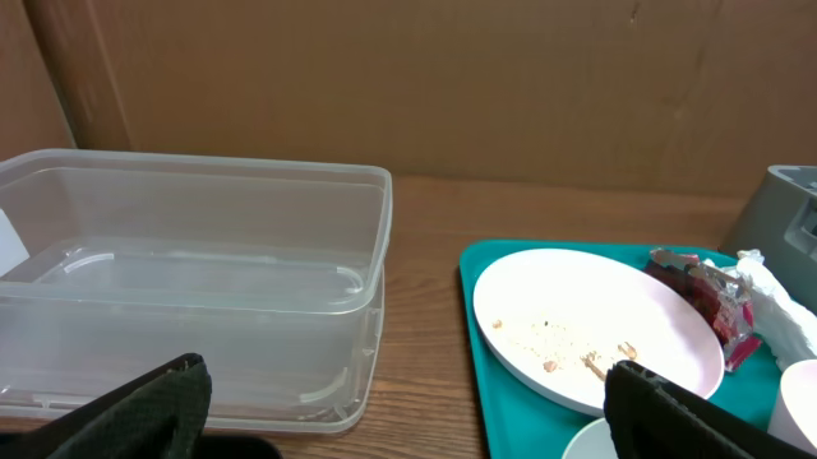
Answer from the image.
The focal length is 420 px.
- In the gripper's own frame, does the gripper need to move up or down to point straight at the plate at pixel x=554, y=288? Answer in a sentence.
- For pointing at the plate at pixel x=554, y=288, the required vertical shift in gripper coordinates is down.
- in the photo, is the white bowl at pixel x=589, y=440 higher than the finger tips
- No.
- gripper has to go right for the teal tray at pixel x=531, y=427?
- Yes
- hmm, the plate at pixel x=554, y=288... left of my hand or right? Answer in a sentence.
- Relative to my fingers, the plate at pixel x=554, y=288 is on my right.
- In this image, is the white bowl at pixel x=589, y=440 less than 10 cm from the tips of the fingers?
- No
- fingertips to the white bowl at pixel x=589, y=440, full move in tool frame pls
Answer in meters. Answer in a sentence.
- The fingertips will meet the white bowl at pixel x=589, y=440 after a gripper-frame move of 0.102 m to the right, 0.137 m down and 0.087 m forward.
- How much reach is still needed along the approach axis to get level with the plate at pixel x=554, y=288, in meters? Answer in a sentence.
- The forward distance from the fingertips along the gripper's pointing direction to the plate at pixel x=554, y=288 is 0.248 m.
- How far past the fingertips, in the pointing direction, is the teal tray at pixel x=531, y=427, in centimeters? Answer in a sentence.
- Along the gripper's pointing direction, the teal tray at pixel x=531, y=427 lies ahead of the fingertips by 11.3 cm.
